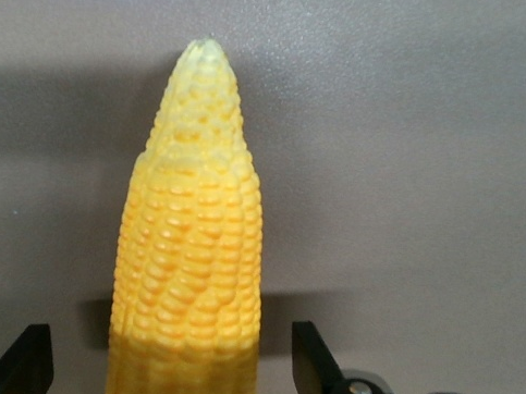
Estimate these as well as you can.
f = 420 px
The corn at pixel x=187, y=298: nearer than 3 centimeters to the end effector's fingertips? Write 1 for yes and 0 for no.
0
